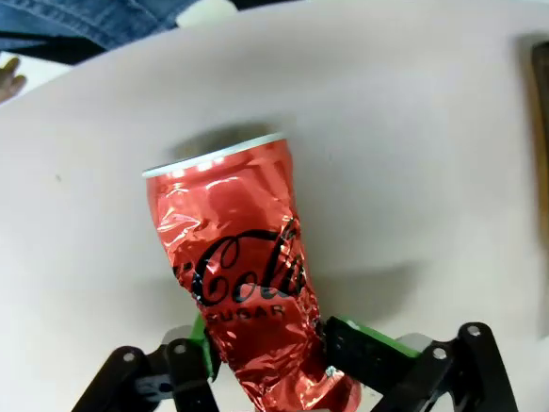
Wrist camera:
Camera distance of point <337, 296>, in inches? 6.0 in, roughly.
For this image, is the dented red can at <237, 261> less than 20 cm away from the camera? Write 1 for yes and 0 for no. 1
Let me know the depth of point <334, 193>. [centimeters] It's roughly 14.2 cm from the lens.
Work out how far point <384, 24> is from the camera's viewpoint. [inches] About 5.0 in.
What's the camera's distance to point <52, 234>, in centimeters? It's 15.6 cm away.
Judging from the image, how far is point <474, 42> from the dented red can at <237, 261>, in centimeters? About 13.7 cm, straight-line.
